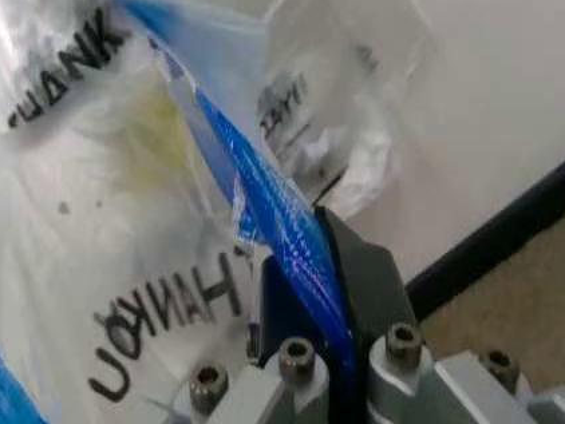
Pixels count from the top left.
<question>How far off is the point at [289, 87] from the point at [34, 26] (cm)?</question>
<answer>about 21.8 cm</answer>
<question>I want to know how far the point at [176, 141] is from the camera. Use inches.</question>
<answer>about 16.0 in</answer>
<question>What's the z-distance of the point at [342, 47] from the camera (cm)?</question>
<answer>about 39.2 cm</answer>
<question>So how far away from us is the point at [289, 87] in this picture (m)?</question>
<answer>about 0.399 m</answer>
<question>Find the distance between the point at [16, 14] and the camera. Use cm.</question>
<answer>about 34.9 cm</answer>
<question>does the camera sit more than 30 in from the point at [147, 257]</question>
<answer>no</answer>
